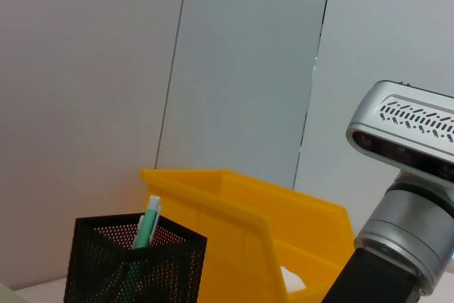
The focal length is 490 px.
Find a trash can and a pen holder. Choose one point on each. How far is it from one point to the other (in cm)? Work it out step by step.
Trash can: at (240, 239), depth ≈ 45.3 cm
Pen holder: at (132, 264), depth ≈ 32.7 cm
Offset in the image plane ≈ 7.1 cm
Depth offset = 45.3 − 32.7 = 12.6 cm
Total distance = √(offset in the image plane² + depth offset²) = √(7.1² + 12.6²) = 14.5 cm
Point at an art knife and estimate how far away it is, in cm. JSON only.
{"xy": [146, 228], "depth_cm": 39.4}
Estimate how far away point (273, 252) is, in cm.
42.5
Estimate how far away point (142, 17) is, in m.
0.558
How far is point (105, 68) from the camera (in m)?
0.525
